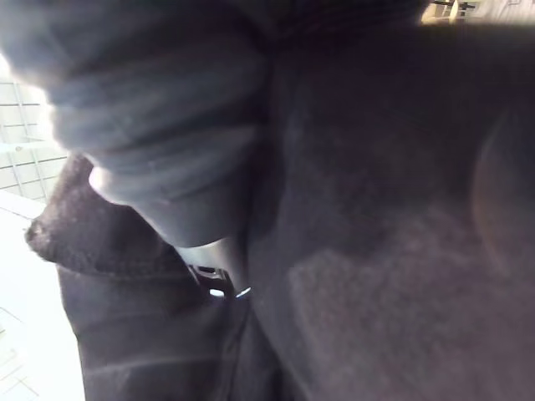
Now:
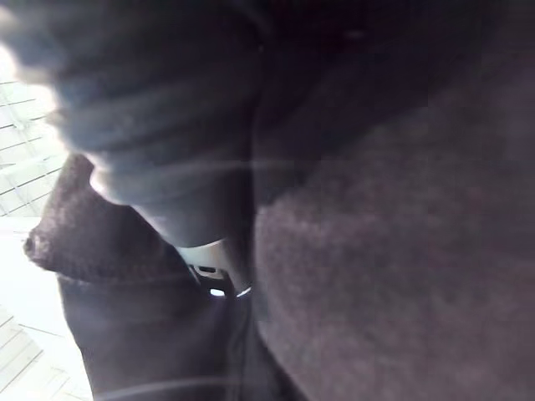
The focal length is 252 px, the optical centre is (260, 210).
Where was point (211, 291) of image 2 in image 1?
on the gripper
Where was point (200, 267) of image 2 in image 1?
on the gripper
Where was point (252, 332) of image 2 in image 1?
on the gripper
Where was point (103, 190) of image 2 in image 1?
on the gripper
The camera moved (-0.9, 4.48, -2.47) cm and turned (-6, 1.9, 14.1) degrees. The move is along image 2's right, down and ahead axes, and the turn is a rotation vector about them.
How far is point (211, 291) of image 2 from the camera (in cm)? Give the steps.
Same point in image 1: it moves with the camera, so can't triangulate
Estimated depth ≈ 8.9 cm
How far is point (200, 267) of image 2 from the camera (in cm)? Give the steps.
Same point in image 1: it moves with the camera, so can't triangulate
Estimated depth ≈ 7.8 cm
